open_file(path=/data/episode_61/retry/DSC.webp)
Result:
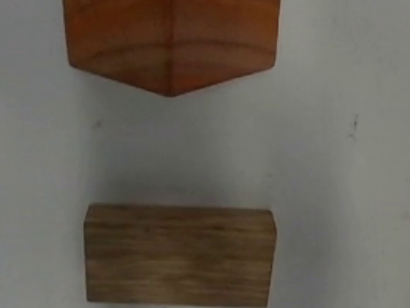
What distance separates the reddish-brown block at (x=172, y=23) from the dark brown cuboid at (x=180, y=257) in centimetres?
7.4
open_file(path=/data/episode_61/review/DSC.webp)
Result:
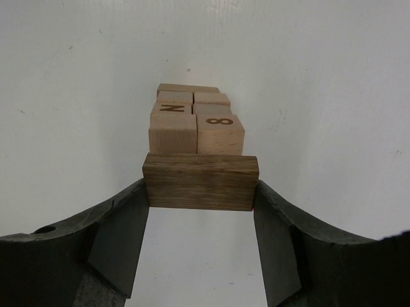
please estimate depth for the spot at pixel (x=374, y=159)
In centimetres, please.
31.8
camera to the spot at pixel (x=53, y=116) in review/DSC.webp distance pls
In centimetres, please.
26.4
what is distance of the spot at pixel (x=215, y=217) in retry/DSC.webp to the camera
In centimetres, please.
19.1
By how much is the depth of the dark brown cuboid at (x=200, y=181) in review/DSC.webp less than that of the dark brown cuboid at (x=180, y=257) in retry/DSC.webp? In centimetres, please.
5.3
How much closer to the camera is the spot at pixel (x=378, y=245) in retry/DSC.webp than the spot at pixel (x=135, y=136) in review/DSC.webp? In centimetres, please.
7.7
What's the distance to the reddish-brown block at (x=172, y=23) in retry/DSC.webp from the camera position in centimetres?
14.8
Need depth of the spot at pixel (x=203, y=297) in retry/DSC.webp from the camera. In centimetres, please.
19.3
